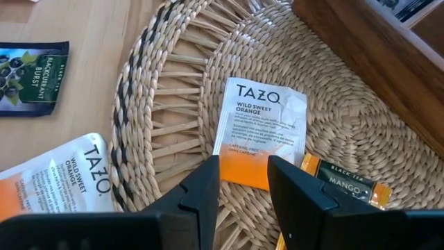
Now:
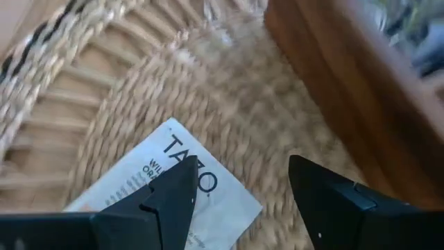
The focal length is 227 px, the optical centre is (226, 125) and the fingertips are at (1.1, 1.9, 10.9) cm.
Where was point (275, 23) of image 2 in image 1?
[303, 9]
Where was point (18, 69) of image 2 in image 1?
[140, 63]
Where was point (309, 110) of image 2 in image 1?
[334, 60]
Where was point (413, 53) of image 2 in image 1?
[392, 11]
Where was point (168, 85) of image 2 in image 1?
[243, 57]
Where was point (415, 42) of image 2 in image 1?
[392, 6]
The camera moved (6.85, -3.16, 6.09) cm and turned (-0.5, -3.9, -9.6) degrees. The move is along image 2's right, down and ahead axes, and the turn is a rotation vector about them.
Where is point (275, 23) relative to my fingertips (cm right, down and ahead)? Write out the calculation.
Same point in image 1: (303, 9)
Lens distortion: small
With the camera's turn undone = (303, 9) rotated by (0.5, 3.9, 9.6) degrees = (340, 19)
Disparity in x = 340 - 275 = 65 px
Pixels from centre = 340 - 226 = 114 px
Depth = (focal length * move right - pixels from centre * move ahead) / disparity = (227 * 6.85 - 114 * 6.09) / 65 = (1554.95 - 694.26) / 65 = 860.69 / 65 = 13.2 cm
Right of the camera = (x - centre x) * depth / focal length = (275 - 226) * 13.2 / 227 = 2.8 cm
Down from the camera = (y - centre y) * depth / focal length = (23 - 125) * 13.2 / 227 = -5.9 cm
From the fingertips = (right, down, depth) - fingertips = (2.8, -5.9, 13.2) - (1.1, 1.9, 10.9) = (1.7, -7.8, 2.3) cm
Between the fingers? no
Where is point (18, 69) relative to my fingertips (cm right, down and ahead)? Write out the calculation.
Same point in image 1: (140, 63)
Lens distortion: small
With the camera's turn undone = (140, 63) rotated by (0.5, 3.9, 9.6) degrees = (168, 50)
Disparity in x = 168 - 18 = 150 px
Pixels from centre = 168 - 226 = -58 px
Depth = (focal length * move right - pixels from centre * move ahead) / disparity = (227 * 6.85 - (-58) * 6.09) / 150 = (1554.95 - (-353.22)) / 150 = 1908.17 / 150 = 12.7 cm
Right of the camera ≈ -11.8 cm
Down from the camera ≈ -3.2 cm
From the fingertips = (right, down, depth) - fingertips = (-11.8, -3.2, 12.7) - (1.1, 1.9, 10.9) = (-12.9, -5.1, 1.8) cm
Between the fingers? no
